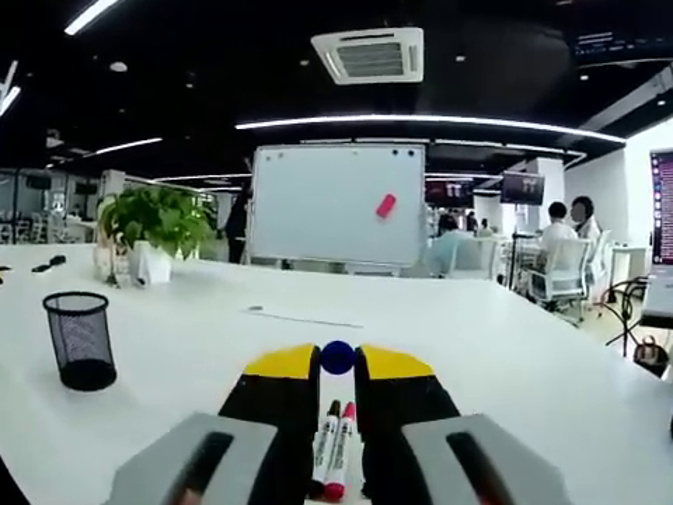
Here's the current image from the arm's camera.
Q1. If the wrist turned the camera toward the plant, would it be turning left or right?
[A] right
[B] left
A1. [B]

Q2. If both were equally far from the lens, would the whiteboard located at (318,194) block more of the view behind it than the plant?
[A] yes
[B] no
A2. [A]

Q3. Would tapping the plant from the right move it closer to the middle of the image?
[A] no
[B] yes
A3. [A]

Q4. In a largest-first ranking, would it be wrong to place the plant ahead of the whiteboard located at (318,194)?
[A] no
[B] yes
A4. [B]

